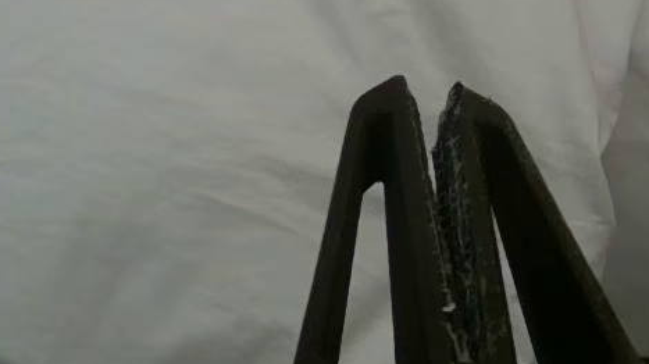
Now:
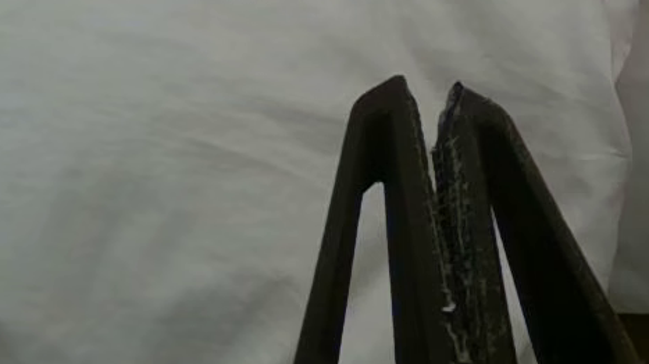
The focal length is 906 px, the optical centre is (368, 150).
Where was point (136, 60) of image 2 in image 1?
[148, 117]
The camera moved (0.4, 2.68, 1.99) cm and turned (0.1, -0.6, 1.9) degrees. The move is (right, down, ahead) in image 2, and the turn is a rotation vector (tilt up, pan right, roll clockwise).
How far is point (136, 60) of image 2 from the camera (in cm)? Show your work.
Same point in image 1: (148, 117)
Lens distortion: small
With the camera's turn undone = (148, 117) rotated by (-0.1, 0.6, -1.9) degrees = (157, 126)
Parallax in y = 126 - 60 = 66 px
Pixels from centre = 126 - 150 = -24 px
Depth = (focal length × move down - pixels from centre × move ahead) / parallax = (906 × 2.68 - (-24) × 1.99) / 66 = (2428.08 - (-47.76)) / 66 = 2475.84 / 66 = 37.5 cm
